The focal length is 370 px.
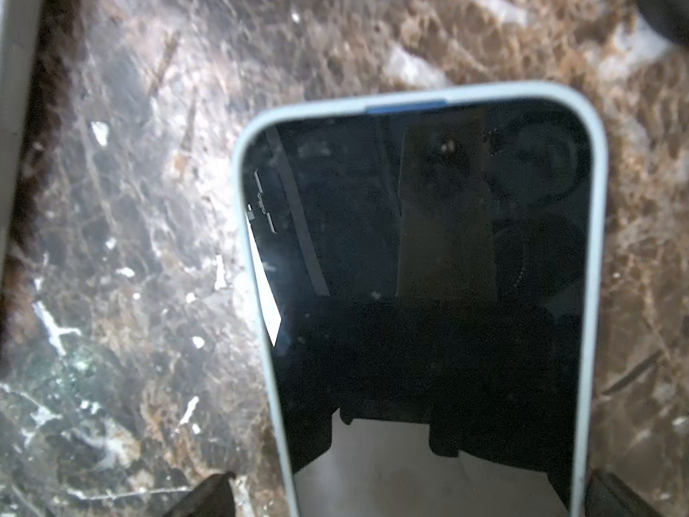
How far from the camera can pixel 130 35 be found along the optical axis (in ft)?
0.31

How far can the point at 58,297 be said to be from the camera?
113 mm

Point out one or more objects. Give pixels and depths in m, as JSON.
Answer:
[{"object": "pale-rimmed phone", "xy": [423, 298], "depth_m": 0.082}]

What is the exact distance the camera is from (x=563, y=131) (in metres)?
0.07

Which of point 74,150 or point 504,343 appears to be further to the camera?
point 74,150

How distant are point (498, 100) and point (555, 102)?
1.1 cm

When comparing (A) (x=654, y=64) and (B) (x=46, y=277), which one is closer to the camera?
(A) (x=654, y=64)

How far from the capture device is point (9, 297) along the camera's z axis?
0.12 meters

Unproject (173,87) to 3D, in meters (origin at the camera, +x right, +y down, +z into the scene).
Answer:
(-0.037, -0.036, 0.093)

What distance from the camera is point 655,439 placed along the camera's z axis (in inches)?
3.11

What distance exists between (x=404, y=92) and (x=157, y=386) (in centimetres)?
9.9

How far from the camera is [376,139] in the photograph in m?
0.08

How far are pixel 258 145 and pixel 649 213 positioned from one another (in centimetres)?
8.6

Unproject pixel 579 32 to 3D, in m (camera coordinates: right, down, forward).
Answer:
(0.047, -0.042, 0.069)

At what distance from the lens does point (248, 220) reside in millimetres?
90

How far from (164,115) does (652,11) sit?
0.344 feet

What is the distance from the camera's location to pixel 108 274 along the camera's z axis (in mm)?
108

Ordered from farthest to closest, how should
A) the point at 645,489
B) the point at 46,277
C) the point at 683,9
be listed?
the point at 46,277 → the point at 645,489 → the point at 683,9
